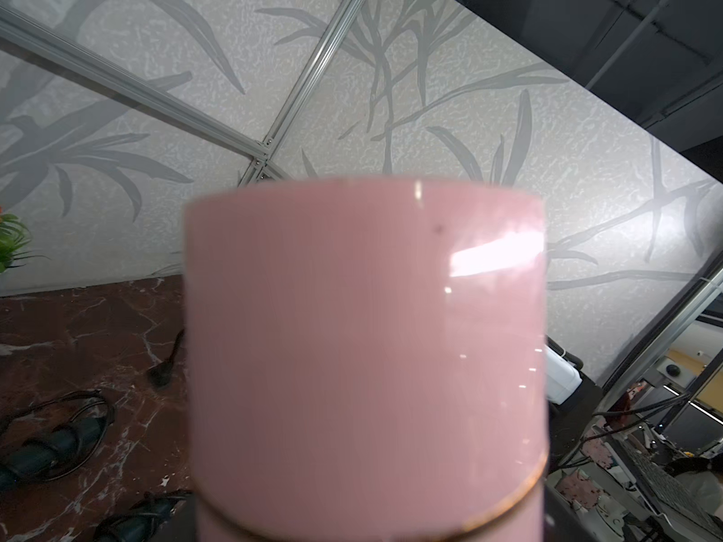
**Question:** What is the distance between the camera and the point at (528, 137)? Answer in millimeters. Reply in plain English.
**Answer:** It's about 700 millimetres away.

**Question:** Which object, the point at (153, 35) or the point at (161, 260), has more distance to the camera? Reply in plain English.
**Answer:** The point at (161, 260) is deeper.

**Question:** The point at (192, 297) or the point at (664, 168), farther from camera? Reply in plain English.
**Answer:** The point at (664, 168) sits farther back.

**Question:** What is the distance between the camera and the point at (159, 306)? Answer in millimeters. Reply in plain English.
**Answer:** 722 millimetres from the camera.

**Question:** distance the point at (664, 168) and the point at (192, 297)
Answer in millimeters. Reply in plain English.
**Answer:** About 928 millimetres, straight-line.

